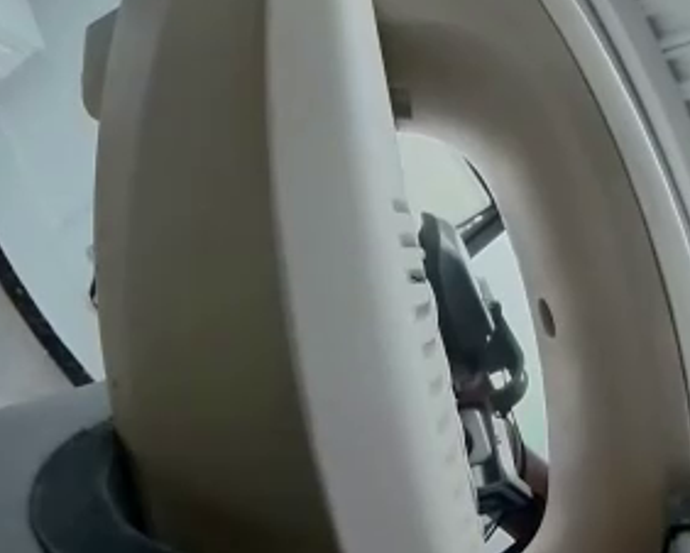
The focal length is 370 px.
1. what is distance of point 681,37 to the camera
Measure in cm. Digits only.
97.9
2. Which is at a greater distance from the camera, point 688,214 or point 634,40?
point 688,214
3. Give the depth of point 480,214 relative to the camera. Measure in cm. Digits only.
167.2
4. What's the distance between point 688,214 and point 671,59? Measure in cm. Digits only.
84.0
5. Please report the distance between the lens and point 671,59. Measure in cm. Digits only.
110.0
